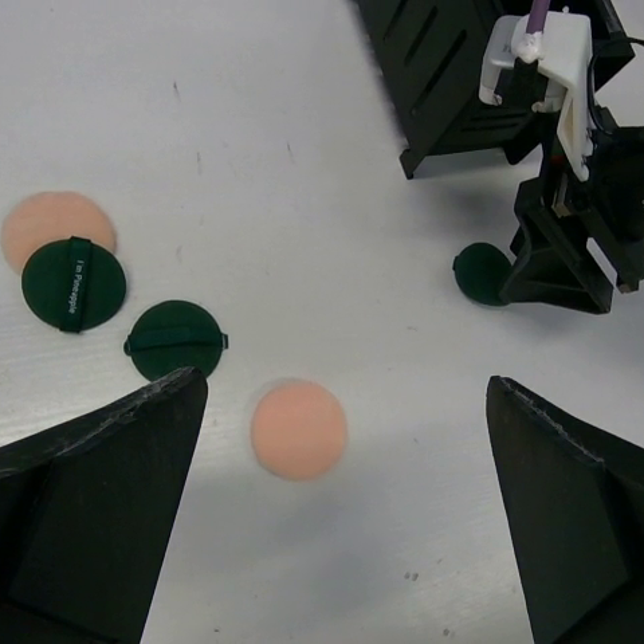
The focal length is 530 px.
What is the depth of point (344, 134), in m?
0.394
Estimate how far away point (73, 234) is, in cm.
30.6
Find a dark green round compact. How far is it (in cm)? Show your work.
Pixel: (177, 334)
Edge pixels: (144, 376), (208, 313)
Apparent span = √((208 − 144)² + (376 − 313)²) = 90 px
Real span ≈ 5.2 cm
Depth = focal length × real span / apparent span = 530 × 5.2 / 90 = 30.6 cm
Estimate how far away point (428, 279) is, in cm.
38.4
